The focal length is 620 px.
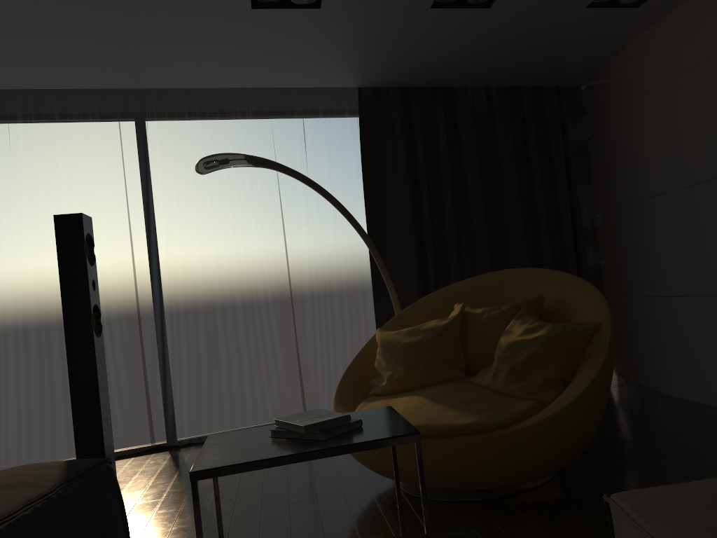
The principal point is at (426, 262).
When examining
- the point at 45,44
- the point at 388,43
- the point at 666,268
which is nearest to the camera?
the point at 45,44

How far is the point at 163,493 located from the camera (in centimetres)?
337

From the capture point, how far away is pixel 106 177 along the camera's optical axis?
445 centimetres

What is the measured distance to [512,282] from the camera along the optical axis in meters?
3.51

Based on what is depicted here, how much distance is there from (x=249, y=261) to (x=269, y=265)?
0.15 meters

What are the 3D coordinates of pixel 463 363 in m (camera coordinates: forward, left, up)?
(3.17, -0.19, -0.52)

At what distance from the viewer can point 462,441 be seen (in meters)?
2.54

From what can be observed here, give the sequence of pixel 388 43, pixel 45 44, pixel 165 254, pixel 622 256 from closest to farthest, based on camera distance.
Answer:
pixel 45 44 → pixel 388 43 → pixel 165 254 → pixel 622 256

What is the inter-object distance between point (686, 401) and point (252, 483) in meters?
2.80

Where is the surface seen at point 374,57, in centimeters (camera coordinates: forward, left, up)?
(407, 34, 136)

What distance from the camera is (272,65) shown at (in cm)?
401

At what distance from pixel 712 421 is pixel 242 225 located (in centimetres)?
349

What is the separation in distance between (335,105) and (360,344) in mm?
1963

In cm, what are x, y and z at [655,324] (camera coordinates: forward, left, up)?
(445, -165, -45)

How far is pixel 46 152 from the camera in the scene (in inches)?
173

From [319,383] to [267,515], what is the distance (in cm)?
204

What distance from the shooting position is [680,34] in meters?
3.83

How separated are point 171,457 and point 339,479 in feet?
5.27

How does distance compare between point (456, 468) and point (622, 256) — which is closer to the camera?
point (456, 468)

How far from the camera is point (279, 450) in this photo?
1.67 meters

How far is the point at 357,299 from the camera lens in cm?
499

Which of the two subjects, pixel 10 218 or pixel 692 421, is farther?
pixel 10 218
